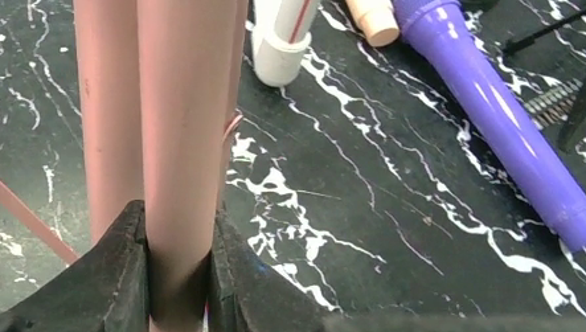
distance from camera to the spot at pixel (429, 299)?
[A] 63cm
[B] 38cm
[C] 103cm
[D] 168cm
[B] 38cm
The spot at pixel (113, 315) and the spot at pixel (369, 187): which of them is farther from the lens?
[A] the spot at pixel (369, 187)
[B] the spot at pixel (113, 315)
[A] the spot at pixel (369, 187)
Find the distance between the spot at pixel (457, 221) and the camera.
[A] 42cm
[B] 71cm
[A] 42cm
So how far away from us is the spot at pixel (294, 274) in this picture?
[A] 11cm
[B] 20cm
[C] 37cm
[C] 37cm
